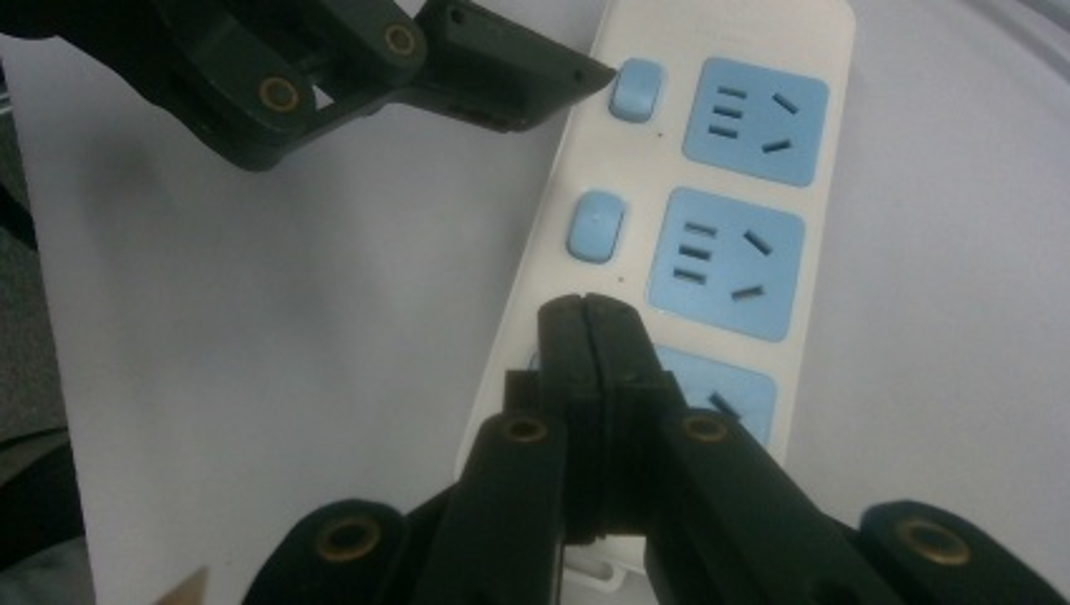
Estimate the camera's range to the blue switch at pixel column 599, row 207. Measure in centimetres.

about 13.7cm

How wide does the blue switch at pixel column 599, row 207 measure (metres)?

about 0.011m

